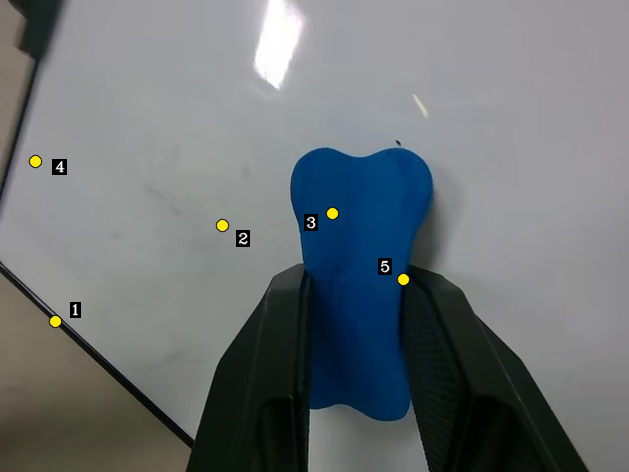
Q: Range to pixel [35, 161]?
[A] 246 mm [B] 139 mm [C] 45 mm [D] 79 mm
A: B
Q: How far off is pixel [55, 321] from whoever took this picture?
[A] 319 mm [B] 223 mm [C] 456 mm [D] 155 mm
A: D
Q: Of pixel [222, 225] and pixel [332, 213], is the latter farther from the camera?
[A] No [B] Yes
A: A
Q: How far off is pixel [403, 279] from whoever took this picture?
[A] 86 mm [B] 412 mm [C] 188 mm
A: A
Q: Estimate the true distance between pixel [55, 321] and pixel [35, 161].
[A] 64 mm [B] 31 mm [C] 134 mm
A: A
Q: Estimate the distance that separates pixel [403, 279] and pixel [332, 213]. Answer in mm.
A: 21 mm
